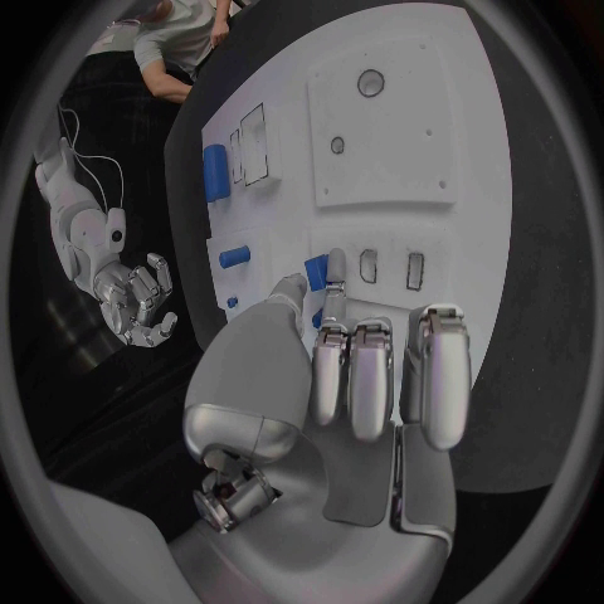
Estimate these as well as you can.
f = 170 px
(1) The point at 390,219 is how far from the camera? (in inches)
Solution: That's 4.5 in.
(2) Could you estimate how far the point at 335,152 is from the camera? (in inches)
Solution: 4.6 in.
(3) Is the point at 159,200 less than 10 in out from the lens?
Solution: no
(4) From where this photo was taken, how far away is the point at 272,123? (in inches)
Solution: 5.3 in from the camera.
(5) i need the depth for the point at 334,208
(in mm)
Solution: I'd estimate 139 mm.
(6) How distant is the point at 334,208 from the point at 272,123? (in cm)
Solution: 9.7 cm
